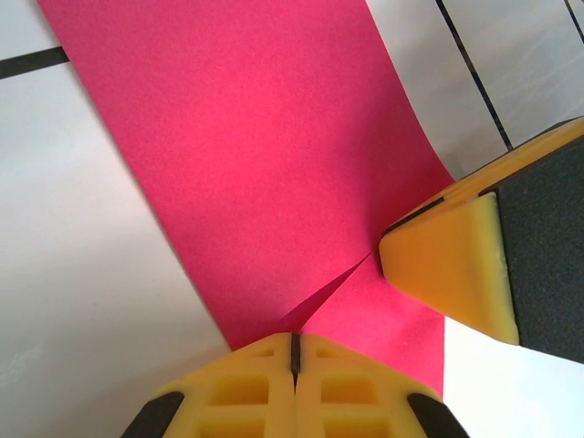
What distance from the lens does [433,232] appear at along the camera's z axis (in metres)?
0.090

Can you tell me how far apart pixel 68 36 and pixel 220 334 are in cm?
8.0

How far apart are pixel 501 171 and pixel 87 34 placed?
10.8 cm

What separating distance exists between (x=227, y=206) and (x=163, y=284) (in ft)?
0.083

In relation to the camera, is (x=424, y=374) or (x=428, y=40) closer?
(x=424, y=374)

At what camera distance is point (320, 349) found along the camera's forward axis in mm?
82

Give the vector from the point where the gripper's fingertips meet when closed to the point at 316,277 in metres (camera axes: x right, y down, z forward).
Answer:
(0.006, -0.018, 0.010)

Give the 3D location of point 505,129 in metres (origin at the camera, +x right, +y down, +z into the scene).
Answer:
(0.092, -0.040, 0.154)

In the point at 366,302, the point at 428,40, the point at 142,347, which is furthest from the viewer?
the point at 428,40

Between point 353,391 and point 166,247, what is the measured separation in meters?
0.054

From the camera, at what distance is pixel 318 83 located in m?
0.114

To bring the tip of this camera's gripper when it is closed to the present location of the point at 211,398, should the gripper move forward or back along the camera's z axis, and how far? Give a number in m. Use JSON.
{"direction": "back", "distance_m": 0.029}

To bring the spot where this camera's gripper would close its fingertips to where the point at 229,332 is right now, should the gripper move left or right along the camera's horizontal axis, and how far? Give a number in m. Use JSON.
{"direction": "left", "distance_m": 0.017}

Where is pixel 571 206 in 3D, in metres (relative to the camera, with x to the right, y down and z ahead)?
(0.056, -0.003, 0.071)

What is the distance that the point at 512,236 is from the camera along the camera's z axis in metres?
0.076

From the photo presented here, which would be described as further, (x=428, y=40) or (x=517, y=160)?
(x=428, y=40)

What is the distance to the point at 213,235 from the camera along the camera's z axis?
0.093 meters

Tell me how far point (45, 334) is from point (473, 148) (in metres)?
0.151

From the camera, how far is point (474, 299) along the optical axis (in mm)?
83

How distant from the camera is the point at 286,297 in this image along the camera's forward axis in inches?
3.91

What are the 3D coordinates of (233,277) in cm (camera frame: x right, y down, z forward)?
(-1.5, 1.5, 9.4)

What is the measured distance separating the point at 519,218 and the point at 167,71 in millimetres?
91

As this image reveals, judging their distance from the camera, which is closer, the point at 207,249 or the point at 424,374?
the point at 207,249

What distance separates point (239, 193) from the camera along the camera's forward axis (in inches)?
3.85

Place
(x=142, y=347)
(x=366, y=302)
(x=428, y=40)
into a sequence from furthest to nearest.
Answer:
(x=428, y=40) > (x=366, y=302) > (x=142, y=347)

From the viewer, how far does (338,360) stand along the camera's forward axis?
0.075 metres

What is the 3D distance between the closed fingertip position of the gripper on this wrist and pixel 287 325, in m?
0.008
